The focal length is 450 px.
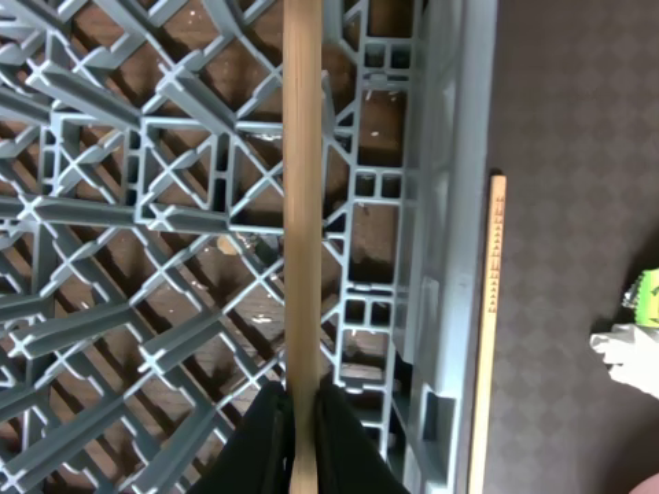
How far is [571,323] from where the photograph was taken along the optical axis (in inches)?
9.63

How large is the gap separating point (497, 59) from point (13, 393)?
12.64 inches

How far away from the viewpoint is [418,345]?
188 mm

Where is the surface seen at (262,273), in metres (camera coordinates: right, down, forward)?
(-0.036, 0.014, 0.237)

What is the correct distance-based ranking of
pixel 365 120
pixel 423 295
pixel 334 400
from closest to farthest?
pixel 334 400 → pixel 423 295 → pixel 365 120

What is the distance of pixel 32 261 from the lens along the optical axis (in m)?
0.252

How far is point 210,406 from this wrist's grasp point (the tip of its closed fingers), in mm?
175

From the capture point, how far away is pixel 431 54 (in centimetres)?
19.5

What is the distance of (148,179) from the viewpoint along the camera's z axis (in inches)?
9.54

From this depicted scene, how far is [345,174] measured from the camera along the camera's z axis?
23.8 centimetres

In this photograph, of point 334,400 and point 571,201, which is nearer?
point 334,400

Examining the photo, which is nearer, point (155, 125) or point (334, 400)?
point (334, 400)

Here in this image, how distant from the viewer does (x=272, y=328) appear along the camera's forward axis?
0.252m

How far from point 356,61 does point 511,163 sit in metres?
0.099

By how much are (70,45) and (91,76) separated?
2.9cm

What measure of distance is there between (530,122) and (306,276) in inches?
8.31

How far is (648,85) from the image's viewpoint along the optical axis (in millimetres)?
241

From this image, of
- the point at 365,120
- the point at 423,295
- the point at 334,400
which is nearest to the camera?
the point at 334,400

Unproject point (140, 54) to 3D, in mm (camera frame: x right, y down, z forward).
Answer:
(-107, -109, 245)

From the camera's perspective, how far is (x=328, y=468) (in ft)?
0.206

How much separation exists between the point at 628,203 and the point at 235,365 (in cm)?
22.9

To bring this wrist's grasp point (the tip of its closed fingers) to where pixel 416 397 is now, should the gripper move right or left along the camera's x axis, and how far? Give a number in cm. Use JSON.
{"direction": "right", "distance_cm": 4.2}

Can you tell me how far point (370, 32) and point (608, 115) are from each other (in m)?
0.133

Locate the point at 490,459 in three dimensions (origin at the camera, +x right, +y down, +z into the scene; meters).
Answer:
(0.088, 0.116, 0.247)

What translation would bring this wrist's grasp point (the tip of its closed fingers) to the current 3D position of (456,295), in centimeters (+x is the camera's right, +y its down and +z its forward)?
(4.9, -1.7, 5.8)

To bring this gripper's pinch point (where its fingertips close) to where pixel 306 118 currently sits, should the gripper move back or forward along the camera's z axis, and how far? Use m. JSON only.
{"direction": "back", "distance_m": 0.022}
